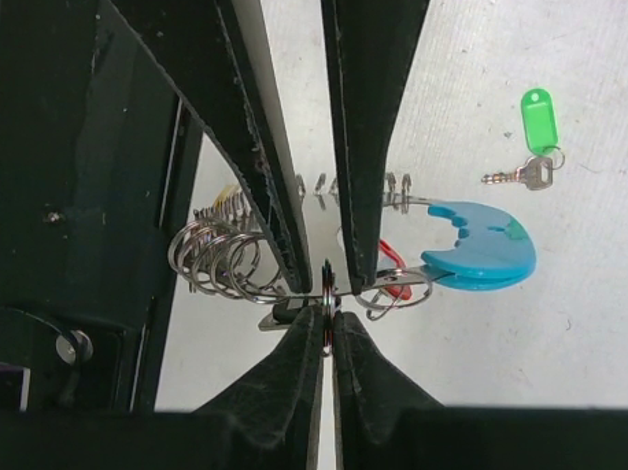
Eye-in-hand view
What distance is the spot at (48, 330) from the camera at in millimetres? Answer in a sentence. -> It's about 441 mm away.
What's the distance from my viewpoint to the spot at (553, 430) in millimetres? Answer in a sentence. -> Its depth is about 31 mm.
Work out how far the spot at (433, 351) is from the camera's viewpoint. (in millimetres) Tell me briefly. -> Estimated at 434 mm.
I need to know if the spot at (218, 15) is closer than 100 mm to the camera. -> yep
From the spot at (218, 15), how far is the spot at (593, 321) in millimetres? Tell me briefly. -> Straight line: 427 mm.
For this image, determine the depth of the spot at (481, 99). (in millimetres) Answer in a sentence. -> The camera is 395 mm from the spot at (481, 99).
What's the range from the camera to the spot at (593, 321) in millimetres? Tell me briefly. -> 423 mm, roughly.
